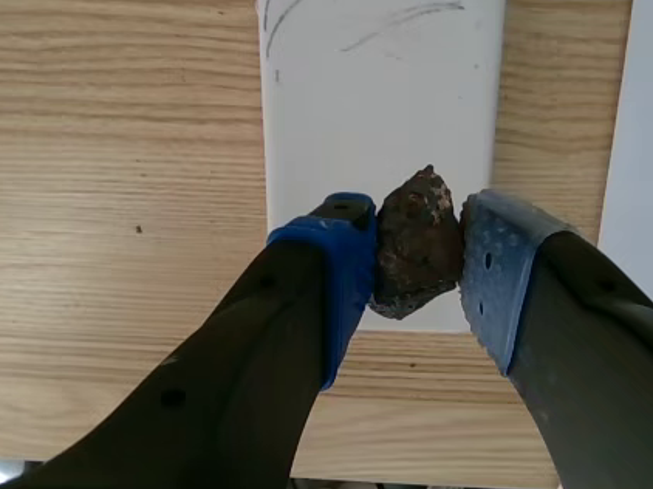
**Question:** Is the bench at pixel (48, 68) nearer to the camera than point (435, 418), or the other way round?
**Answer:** the bench at pixel (48, 68)

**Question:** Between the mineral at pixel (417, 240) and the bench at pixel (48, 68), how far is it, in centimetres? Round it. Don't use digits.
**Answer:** twelve centimetres

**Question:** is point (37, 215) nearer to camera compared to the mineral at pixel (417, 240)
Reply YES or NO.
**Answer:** NO

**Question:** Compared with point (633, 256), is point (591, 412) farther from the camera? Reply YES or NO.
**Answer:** NO

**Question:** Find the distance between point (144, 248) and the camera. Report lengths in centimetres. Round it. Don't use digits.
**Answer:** nineteen centimetres

